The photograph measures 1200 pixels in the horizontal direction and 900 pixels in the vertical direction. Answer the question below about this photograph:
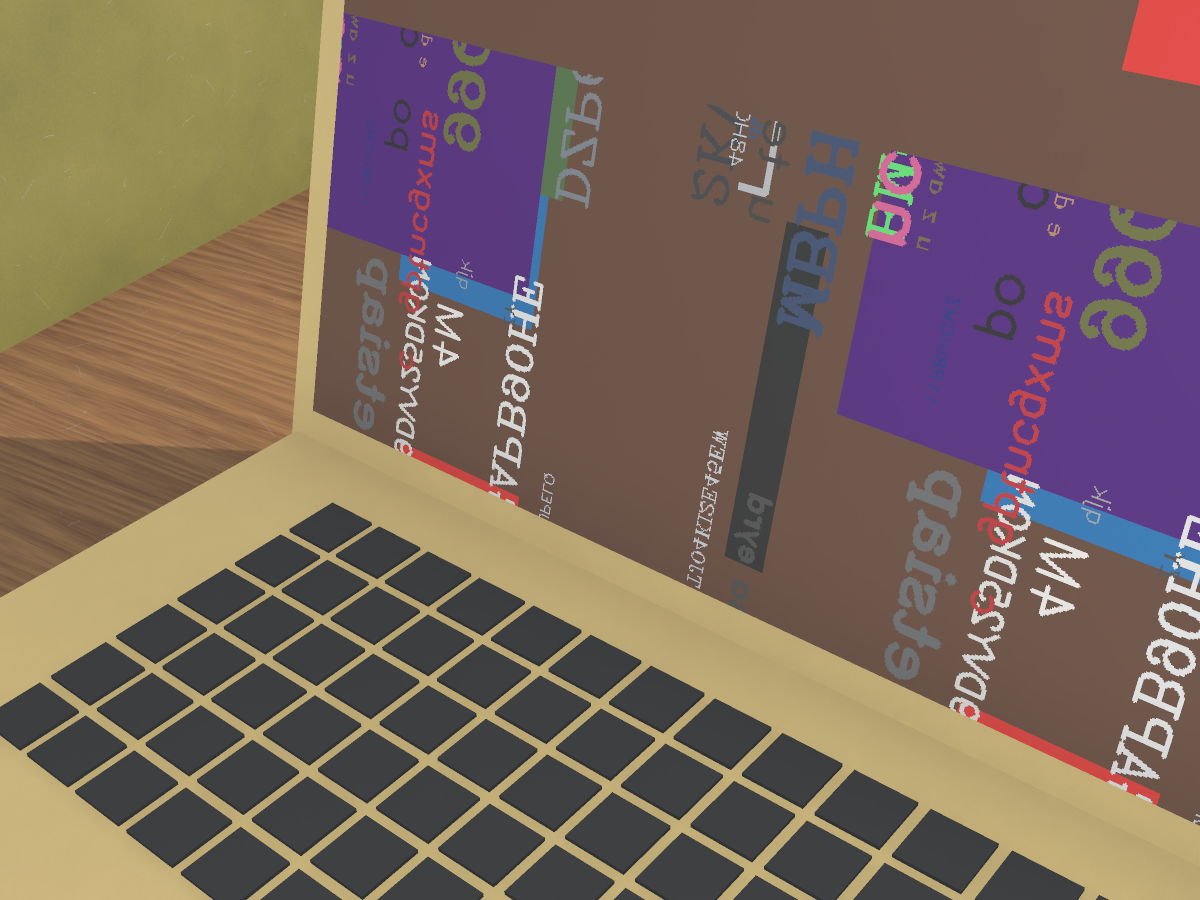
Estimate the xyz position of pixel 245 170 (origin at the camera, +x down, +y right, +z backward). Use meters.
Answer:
(-0.113, -0.143, -0.619)

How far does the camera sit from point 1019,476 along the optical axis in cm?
32.1

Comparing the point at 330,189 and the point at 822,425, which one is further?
the point at 330,189

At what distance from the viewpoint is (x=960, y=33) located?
0.310 metres

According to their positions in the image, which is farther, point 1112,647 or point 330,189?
point 330,189

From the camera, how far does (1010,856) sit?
0.317 metres

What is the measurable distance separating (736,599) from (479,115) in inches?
5.52

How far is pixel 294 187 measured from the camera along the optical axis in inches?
25.43

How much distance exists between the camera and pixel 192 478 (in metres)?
0.469

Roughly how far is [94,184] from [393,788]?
0.307 m

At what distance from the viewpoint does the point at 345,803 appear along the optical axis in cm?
33.5

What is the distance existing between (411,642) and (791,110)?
0.157 m

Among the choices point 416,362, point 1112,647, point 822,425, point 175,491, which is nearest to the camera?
point 1112,647

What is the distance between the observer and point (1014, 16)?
0.303m

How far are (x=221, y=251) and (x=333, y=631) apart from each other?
264 mm

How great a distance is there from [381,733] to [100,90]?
0.300 m

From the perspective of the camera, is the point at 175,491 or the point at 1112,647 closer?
the point at 1112,647

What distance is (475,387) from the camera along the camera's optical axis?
0.416 m

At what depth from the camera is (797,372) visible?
0.350 m

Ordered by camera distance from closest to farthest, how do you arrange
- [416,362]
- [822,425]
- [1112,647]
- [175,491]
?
[1112,647] → [822,425] → [416,362] → [175,491]

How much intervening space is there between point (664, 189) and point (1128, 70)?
0.112 meters

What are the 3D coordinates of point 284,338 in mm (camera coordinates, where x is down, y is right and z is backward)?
(-39, -111, -542)

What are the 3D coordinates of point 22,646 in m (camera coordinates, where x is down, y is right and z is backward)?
(0.049, -0.145, -0.386)
